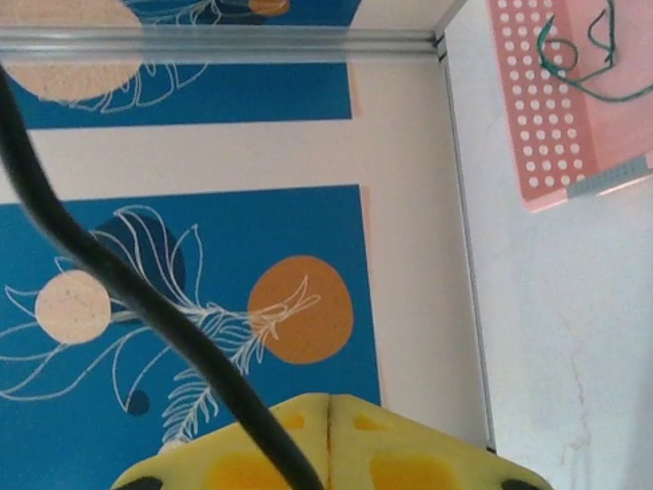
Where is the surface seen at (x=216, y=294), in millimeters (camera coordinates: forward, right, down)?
(777, -161, 73)

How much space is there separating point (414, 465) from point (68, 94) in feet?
2.749

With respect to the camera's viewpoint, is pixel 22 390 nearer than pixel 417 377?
Yes

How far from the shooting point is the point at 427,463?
0.239 feet

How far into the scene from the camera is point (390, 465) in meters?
0.073

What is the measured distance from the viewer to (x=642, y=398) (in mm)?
454

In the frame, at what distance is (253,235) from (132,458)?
0.355 metres

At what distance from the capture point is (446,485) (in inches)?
2.77

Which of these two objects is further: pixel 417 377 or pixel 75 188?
pixel 417 377

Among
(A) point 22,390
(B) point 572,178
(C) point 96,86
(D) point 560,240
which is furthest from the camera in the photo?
(C) point 96,86

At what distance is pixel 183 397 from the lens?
752 mm

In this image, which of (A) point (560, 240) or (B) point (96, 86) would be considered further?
(B) point (96, 86)

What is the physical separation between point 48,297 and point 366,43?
24.33 inches

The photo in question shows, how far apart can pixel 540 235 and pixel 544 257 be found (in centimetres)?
2.4

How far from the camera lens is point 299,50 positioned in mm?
828

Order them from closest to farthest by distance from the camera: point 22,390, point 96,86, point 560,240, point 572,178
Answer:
point 572,178 → point 560,240 → point 22,390 → point 96,86

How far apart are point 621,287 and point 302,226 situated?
1.513 feet

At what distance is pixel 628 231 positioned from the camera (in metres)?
0.455

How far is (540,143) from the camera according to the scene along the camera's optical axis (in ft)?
1.552

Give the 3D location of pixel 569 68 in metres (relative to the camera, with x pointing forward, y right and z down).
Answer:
(0.476, 0.223, -0.162)

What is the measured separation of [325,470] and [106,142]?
2.613 ft

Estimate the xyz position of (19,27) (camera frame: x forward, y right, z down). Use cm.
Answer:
(72.9, -43.7, -31.0)

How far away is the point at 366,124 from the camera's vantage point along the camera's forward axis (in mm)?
849
